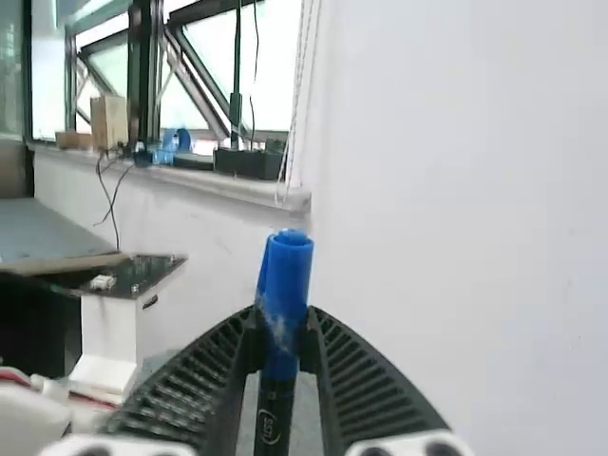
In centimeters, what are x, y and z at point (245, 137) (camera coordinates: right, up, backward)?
(-14.6, 19.8, -92.6)

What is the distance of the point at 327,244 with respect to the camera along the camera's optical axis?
0.647 metres

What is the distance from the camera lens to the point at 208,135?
1.109 meters

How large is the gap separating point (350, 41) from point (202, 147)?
579mm

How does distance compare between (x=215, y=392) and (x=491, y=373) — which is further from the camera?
(x=491, y=373)

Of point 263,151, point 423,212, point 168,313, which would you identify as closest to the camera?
point 423,212

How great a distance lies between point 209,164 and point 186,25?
1.723 ft

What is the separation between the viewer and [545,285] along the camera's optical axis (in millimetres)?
443

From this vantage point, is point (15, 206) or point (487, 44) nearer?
point (487, 44)

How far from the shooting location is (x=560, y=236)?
0.429m

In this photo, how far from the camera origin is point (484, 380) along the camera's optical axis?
496 millimetres

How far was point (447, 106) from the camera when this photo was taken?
1.632 feet

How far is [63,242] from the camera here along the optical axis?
114.5cm

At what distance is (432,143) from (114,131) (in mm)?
1050

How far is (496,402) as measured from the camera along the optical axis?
48.8 cm

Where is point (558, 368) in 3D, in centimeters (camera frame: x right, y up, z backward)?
(25.2, -14.3, -44.1)

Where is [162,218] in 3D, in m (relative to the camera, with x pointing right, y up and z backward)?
(-0.345, 0.022, -0.987)

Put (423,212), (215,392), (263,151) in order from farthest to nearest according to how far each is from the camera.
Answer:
1. (263,151)
2. (423,212)
3. (215,392)

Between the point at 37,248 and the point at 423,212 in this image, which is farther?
the point at 37,248

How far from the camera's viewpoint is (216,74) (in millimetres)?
1074

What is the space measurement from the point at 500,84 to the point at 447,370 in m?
0.335

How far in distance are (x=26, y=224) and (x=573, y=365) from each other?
140.1 cm

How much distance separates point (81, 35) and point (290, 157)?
1.366 meters
